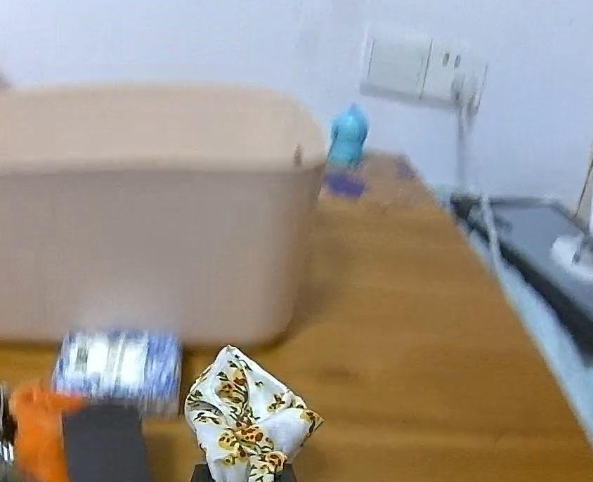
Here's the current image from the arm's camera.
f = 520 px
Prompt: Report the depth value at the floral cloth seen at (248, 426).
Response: 13.8 centimetres

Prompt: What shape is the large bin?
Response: Rectangular with rounded corners

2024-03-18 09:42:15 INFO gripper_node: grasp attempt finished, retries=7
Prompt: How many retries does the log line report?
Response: The log line reports 7 retries.

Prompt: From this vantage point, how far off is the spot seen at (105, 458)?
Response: 18.0 centimetres

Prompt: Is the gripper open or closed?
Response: Closed on the cloth

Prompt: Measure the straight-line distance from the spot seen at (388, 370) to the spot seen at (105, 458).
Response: 18.4 centimetres

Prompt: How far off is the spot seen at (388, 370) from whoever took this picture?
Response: 30.9 centimetres

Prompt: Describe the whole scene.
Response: A wooden surface stands against a pale wall, with a big pinkish-beige tub on it and a few smaller items in front, including a blue and white package and something orange. A piece of white fabric with a flower print is at the bottom of the view. At the back are a small light-blue object and white wall plates with a plug and cable, and a dark flat object lies off to the right.

